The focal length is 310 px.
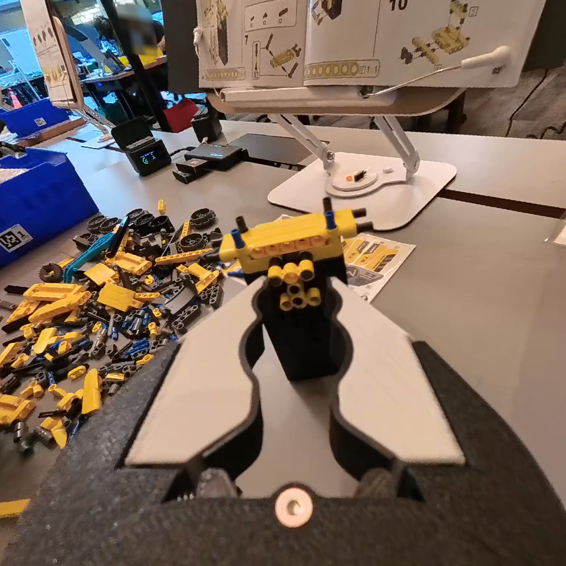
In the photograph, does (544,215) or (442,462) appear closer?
(442,462)

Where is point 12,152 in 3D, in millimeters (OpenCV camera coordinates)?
(-936, -445, 1203)

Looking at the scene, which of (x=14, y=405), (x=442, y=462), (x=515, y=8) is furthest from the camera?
(x=14, y=405)

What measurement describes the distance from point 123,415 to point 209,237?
353 millimetres

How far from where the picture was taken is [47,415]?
0.882ft

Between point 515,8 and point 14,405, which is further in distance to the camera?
point 14,405

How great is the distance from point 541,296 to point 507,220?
11.1 cm

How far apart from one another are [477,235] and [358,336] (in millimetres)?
279

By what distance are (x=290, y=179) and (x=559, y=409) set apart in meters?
0.440

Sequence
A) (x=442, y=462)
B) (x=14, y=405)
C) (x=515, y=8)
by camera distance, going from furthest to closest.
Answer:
(x=14, y=405) > (x=515, y=8) > (x=442, y=462)

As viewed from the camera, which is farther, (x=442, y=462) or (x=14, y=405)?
(x=14, y=405)

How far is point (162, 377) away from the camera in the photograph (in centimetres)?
8.3

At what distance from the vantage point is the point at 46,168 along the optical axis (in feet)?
1.783

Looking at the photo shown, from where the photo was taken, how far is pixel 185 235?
0.427 meters

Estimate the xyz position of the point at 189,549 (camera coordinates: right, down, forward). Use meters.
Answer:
(-0.014, 0.040, 0.045)

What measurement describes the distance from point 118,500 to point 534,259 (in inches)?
13.12

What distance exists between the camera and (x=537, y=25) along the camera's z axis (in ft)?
0.612

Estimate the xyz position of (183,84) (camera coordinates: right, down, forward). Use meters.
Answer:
(-0.129, -0.261, 0.452)

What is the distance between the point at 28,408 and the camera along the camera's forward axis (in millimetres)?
285

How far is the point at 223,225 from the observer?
45.9 cm

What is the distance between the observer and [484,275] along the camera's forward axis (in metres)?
0.264

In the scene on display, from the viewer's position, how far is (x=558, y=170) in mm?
352

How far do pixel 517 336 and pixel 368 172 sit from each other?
0.299 m
